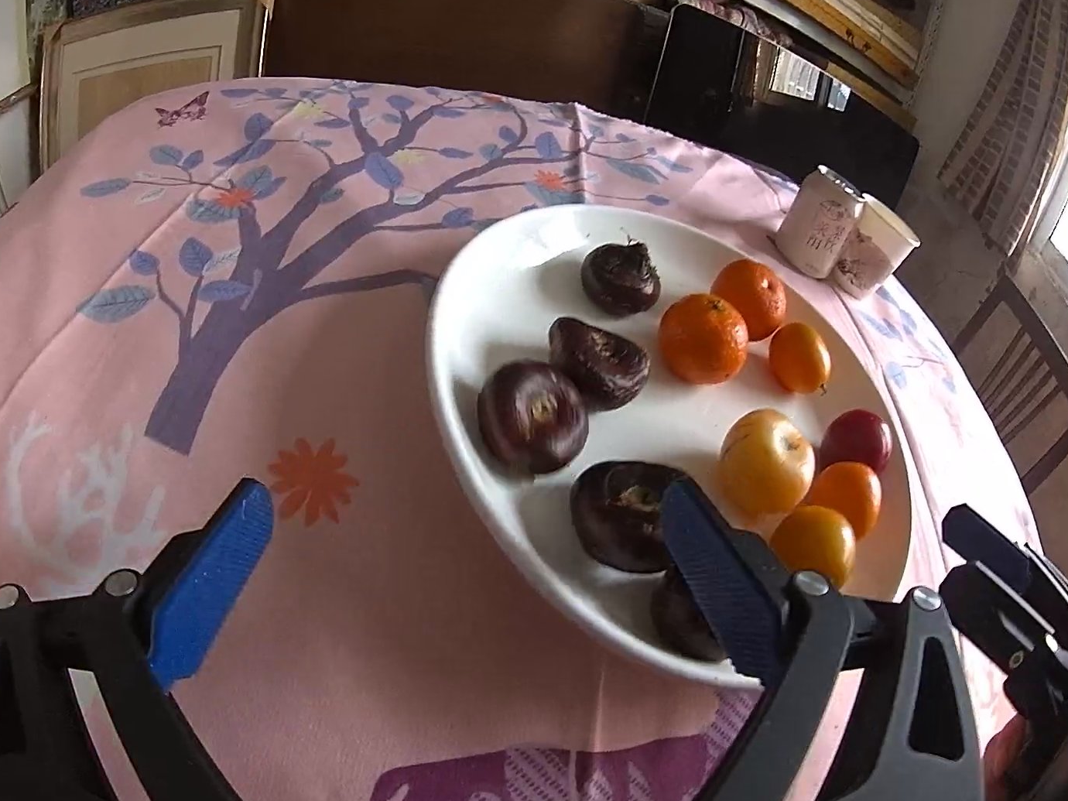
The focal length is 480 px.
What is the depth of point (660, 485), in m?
0.136
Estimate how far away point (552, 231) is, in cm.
23.9
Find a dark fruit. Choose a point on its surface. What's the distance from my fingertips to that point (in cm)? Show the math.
Where the fingertips would meet: at (465, 475), depth ~ 13.1 cm
Dark fruit: at (530, 409), depth ~ 15.5 cm
Forward = object depth - fingertip depth = 15.5 - 13.1 = 2.4 cm
Right of the fingertips ~ 2.1 cm
Down from the fingertips ~ -1.6 cm
Distance = sqrt(forward**2 + right**2 + down**2) = sqrt(2.4**2 + 2.1**2 + (-1.6)**2) = 3.6 cm
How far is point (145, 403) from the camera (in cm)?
16.0
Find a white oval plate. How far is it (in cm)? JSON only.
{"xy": [500, 298], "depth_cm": 20.8}
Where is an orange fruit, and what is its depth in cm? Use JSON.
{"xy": [702, 336], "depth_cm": 19.1}
